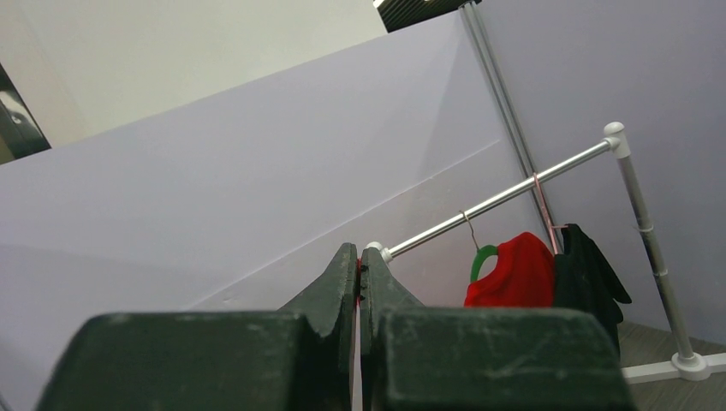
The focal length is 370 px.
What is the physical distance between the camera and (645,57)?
0.711 metres

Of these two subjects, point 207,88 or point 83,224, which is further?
point 207,88

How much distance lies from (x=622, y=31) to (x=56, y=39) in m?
1.069

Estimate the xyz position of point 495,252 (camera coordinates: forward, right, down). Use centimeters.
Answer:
(68.3, 24.6, 8.2)

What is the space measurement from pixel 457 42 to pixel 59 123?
2.960ft

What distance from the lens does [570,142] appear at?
91.7cm

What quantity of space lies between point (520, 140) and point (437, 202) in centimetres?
32.3

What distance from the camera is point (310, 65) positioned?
2.611ft

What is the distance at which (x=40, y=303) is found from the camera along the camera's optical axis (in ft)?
1.914

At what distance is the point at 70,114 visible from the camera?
668 millimetres

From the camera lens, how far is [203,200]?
27.47 inches

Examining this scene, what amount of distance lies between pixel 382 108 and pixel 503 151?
39.2cm

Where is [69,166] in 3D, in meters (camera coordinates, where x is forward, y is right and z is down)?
(0.606, -0.485, -0.069)

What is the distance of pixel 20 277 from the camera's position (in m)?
0.574

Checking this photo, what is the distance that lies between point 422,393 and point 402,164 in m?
0.873

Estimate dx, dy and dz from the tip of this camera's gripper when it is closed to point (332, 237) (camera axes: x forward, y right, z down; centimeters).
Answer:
(66.0, -6.3, 4.7)

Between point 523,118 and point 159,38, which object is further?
point 523,118

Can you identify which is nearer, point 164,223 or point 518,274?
point 164,223

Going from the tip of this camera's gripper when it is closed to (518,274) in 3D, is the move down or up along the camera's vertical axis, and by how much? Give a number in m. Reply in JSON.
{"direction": "down", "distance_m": 0.111}

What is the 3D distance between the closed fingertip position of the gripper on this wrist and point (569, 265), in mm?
580

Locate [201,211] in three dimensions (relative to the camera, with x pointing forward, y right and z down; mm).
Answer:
(695, -303, 6)

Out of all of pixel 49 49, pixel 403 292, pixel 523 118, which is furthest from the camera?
pixel 523 118

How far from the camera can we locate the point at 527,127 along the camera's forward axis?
1.000m

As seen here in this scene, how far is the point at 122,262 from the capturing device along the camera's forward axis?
63.6 cm

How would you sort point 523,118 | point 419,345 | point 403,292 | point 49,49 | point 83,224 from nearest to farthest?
1. point 419,345
2. point 403,292
3. point 83,224
4. point 49,49
5. point 523,118

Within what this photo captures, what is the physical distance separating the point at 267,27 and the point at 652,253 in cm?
92.1

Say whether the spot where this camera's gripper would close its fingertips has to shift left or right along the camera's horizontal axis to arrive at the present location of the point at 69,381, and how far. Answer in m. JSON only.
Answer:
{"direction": "left", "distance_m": 0.022}
